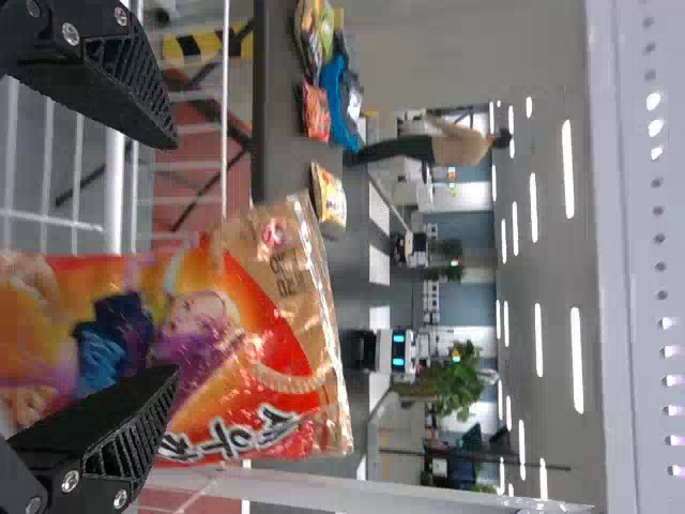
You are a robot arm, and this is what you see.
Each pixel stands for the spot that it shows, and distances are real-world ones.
point 304,17 distance from point 592,31 - 1.1m
spatial distance point 309,138 to point 325,35 - 0.3m
farthest of point 304,17 and point 458,96 - point 458,96
depth at point 267,54 - 1.1m
distance from point 458,96 to point 267,54 - 1.3m
closest to lens, point 592,31 or point 325,35 - point 592,31
